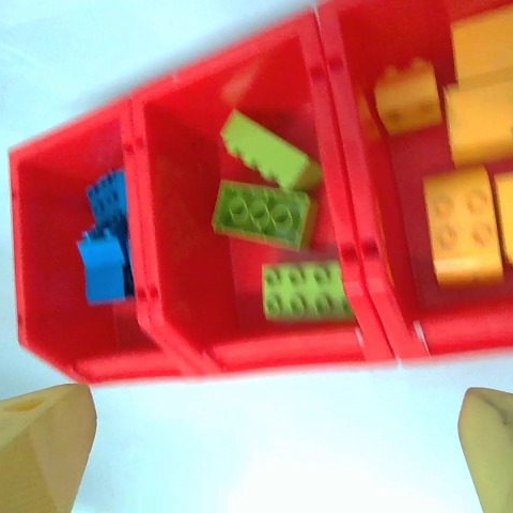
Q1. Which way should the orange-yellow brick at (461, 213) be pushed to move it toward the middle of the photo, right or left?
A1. Left

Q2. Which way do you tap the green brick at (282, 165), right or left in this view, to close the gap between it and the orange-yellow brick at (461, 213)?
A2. Right

